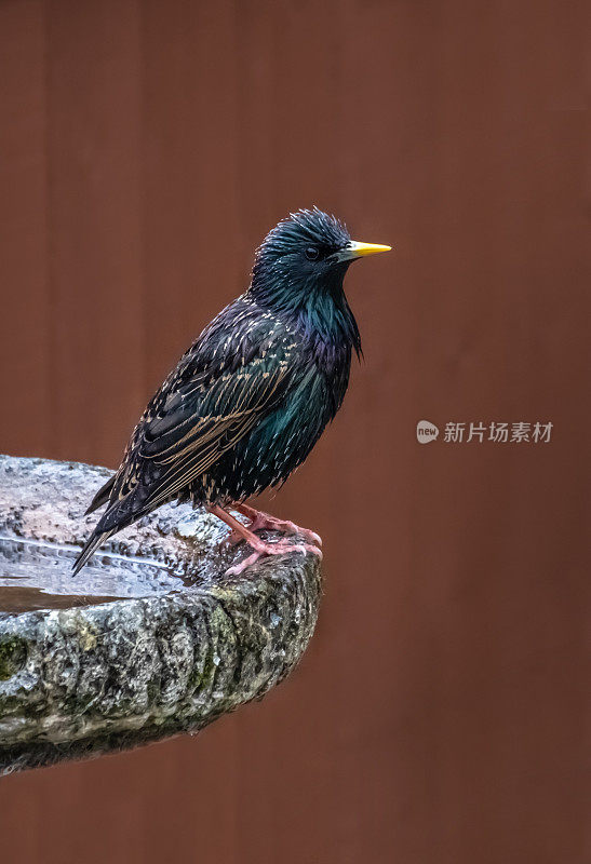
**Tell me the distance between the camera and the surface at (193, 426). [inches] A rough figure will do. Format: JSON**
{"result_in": 28}

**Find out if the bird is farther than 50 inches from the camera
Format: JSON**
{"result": false}

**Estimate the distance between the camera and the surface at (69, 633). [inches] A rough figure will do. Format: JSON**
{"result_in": 23}

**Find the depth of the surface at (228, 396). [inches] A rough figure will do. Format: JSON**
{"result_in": 28}

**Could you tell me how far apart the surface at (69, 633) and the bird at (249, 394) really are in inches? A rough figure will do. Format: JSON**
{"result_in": 6}

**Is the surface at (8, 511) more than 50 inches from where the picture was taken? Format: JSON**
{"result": false}

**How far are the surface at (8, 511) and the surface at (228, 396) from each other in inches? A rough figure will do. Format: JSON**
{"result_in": 6}

